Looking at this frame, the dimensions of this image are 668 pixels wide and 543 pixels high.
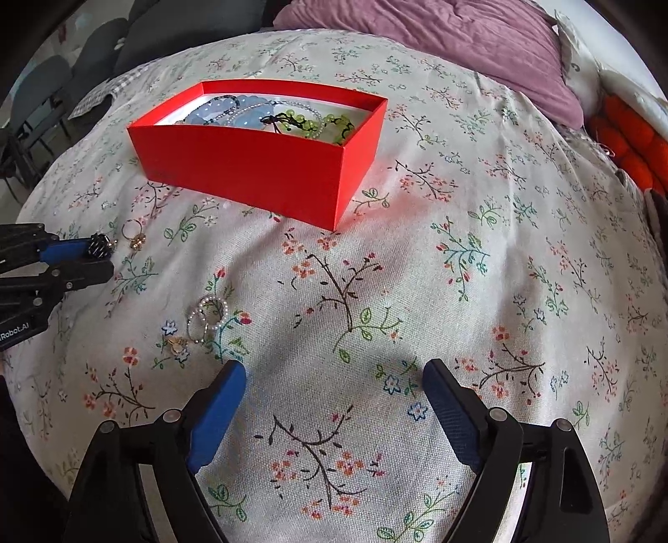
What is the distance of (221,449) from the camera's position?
90mm

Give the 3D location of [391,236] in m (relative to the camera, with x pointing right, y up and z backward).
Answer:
(0.033, 0.033, -0.144)

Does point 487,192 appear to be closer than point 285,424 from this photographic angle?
No

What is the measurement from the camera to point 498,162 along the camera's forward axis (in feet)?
0.652

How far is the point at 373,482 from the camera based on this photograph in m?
0.089

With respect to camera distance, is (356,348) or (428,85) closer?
(356,348)

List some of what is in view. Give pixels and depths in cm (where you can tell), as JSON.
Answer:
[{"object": "pearl rings", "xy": [205, 319]}, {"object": "floral bedspread", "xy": [459, 292], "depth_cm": 13.5}, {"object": "purple pillow", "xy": [459, 45]}]

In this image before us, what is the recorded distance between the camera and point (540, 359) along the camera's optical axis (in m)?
0.113

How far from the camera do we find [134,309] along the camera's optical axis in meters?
0.119

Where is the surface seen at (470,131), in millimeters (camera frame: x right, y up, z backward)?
(151, 181, -216)

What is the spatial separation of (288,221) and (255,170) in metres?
0.037

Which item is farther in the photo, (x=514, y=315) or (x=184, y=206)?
(x=184, y=206)

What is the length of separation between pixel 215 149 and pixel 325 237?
8.5cm

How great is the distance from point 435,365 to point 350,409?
0.135 feet

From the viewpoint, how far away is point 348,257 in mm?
139

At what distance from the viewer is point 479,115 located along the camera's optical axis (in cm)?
23.3

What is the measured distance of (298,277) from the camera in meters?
0.133

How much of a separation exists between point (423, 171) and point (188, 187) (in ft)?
0.600
